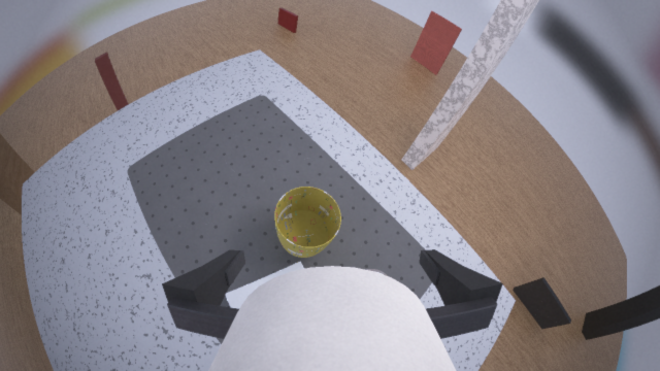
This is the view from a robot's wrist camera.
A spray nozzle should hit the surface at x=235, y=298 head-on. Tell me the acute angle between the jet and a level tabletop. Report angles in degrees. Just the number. 90
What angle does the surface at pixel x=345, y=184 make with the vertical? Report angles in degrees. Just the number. 90
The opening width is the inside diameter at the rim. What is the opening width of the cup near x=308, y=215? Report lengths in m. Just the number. 0.09
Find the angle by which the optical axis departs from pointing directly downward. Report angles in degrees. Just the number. 33
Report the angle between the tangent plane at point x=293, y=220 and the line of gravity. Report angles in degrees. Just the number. 89
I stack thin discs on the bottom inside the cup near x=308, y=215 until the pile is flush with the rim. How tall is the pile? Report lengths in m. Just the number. 0.07
